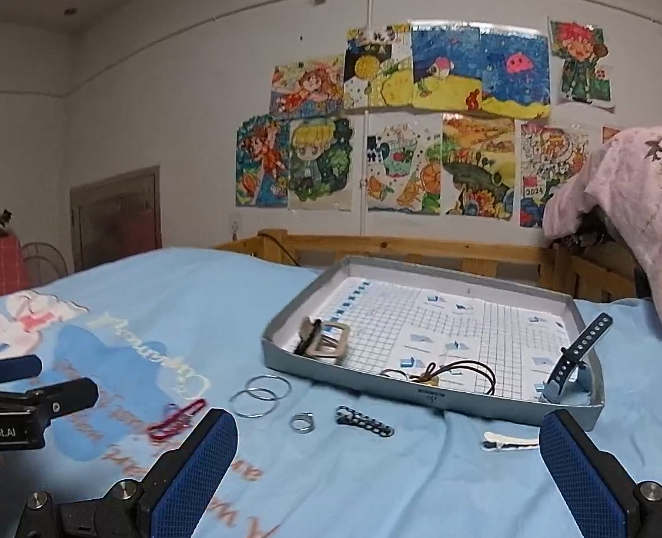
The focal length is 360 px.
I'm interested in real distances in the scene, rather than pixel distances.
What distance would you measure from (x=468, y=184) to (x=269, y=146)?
0.775 m

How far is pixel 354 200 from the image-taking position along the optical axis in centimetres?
131.0

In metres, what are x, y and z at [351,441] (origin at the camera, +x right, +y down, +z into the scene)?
(0.014, 0.136, 0.265)

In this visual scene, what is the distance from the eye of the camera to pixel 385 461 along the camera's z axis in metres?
0.238

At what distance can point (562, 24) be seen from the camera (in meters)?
0.921

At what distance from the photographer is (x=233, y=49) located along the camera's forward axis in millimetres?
1374

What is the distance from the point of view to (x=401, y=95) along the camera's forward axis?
3.886ft

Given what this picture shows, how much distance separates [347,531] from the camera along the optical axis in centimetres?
16.8

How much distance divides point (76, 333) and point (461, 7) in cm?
147.9

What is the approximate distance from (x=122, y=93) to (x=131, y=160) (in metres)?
0.443

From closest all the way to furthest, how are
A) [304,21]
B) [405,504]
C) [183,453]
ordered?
[183,453] → [405,504] → [304,21]

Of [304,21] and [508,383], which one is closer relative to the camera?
[508,383]

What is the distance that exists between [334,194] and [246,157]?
42.4 cm

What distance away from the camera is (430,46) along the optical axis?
1.116 metres

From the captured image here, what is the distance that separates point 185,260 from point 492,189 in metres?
1.003

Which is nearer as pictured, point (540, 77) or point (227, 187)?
point (540, 77)

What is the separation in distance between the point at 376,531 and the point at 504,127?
1257 mm

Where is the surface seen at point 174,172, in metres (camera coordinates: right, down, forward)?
(-0.747, -0.466, 1.572)

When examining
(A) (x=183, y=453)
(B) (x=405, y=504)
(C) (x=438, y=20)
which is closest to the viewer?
(A) (x=183, y=453)

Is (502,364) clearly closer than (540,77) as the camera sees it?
Yes

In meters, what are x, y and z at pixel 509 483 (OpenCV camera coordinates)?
(0.118, 0.144, 0.192)

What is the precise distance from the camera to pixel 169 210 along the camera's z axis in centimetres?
161.8

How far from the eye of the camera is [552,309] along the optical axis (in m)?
0.447
